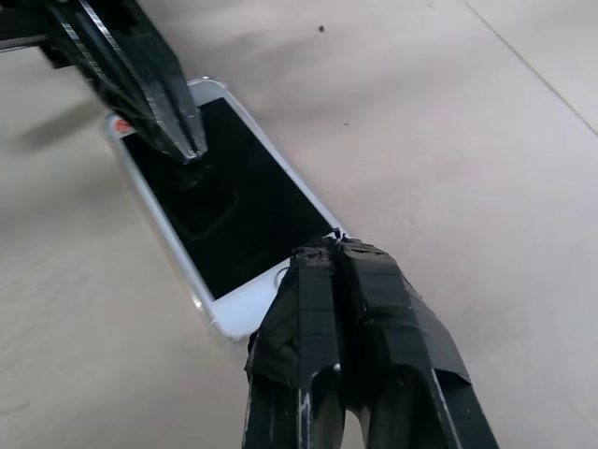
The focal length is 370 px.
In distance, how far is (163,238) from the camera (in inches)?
5.31

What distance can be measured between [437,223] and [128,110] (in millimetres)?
122

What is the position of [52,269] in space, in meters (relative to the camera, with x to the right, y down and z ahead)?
(-0.087, 0.017, 0.131)

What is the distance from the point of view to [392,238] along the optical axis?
0.138 m

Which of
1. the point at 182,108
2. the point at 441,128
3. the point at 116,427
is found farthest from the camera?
the point at 441,128

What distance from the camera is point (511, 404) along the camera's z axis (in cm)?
10.9

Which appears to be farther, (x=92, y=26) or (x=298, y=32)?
(x=298, y=32)

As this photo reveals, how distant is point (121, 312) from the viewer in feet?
0.404

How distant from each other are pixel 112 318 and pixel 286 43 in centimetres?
15.3

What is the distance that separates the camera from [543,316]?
0.124m

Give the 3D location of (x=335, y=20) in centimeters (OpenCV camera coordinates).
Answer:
(2.3, -11.2, 20.1)

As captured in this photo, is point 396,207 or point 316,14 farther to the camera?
point 316,14

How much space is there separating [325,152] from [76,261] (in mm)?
105

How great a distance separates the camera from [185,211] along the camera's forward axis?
139mm

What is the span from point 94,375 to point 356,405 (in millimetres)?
90

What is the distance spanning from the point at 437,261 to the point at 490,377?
0.041 meters

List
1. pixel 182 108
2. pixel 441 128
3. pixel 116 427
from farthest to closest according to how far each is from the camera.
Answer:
pixel 441 128, pixel 182 108, pixel 116 427

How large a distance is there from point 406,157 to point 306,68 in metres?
0.068

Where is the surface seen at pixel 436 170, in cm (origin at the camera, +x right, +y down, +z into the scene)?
(6.0, -2.2, 15.5)

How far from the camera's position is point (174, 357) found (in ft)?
0.377

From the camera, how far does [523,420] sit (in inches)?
4.21

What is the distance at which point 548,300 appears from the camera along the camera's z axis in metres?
0.127

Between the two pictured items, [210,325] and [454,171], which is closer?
[210,325]
